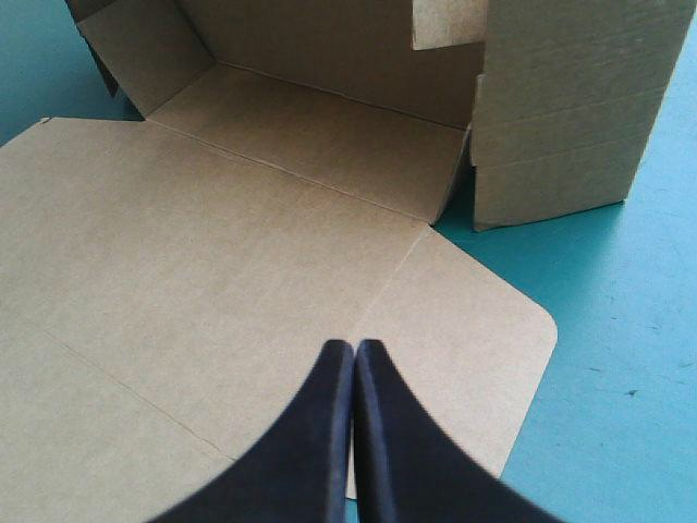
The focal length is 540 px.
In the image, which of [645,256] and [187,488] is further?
[645,256]

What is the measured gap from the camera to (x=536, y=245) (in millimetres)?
332

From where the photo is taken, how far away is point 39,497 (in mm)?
263

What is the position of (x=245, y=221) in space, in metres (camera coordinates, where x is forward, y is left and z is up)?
(0.368, 0.070, 0.010)

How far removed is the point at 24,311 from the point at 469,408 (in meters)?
0.27

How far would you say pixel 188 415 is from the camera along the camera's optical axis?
0.28 m

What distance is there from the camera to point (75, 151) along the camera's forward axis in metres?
0.44

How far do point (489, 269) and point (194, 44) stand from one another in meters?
0.33

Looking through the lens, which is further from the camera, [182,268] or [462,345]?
[182,268]

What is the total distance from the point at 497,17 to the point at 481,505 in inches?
8.55

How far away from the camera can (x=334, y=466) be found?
72 millimetres

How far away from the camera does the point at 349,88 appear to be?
0.43m

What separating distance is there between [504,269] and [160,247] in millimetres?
222

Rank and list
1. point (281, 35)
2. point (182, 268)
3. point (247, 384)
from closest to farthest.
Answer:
point (247, 384) < point (182, 268) < point (281, 35)

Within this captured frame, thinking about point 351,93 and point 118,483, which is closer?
point 118,483

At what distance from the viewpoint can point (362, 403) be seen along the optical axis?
9.4cm

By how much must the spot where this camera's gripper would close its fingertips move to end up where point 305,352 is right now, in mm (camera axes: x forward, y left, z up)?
(177, 25, -32)

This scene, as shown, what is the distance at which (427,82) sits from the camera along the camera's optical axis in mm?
385

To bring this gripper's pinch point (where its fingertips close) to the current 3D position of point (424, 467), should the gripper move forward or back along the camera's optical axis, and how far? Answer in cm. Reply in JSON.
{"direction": "back", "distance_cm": 5.0}

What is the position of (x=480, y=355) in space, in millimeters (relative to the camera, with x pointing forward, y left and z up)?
(288, -71, -64)

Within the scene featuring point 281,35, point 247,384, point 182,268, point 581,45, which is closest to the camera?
point 581,45

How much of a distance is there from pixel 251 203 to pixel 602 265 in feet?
0.75

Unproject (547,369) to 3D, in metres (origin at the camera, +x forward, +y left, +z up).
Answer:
(0.280, -0.103, -0.069)

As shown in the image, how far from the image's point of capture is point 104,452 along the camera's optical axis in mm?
274

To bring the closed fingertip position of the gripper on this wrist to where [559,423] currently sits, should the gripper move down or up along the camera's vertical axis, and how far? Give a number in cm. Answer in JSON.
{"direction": "down", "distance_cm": 5.8}

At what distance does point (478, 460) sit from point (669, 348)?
11.8 cm

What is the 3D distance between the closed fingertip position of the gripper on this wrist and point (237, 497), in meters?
0.06
